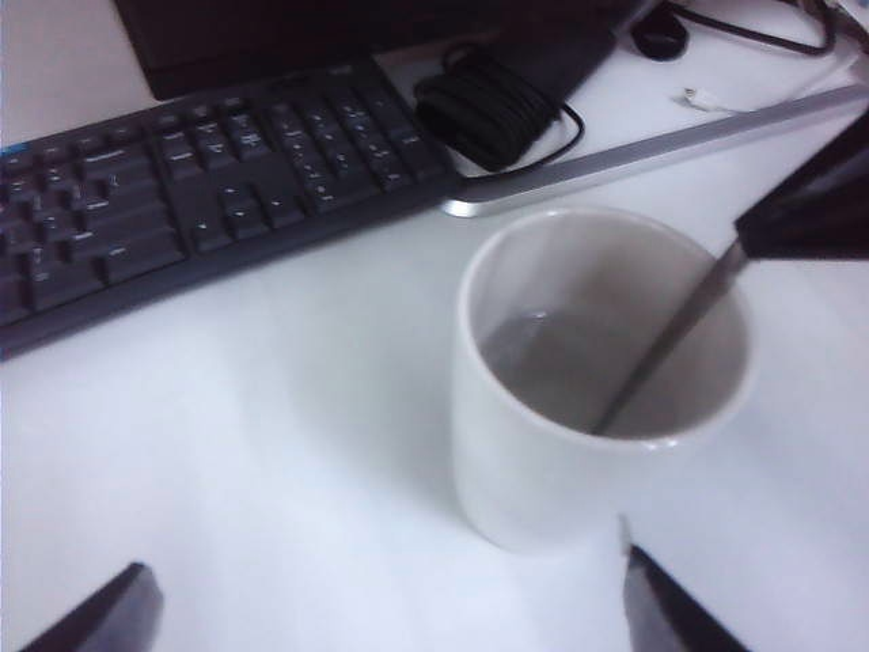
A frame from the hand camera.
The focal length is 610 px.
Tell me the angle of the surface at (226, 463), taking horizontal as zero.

Approx. 0°.

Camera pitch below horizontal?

Approx. 56°.

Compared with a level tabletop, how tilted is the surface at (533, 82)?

Approx. 22°.

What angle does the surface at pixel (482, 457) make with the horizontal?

Approx. 88°.

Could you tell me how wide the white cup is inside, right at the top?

Approx. 7.8 cm.

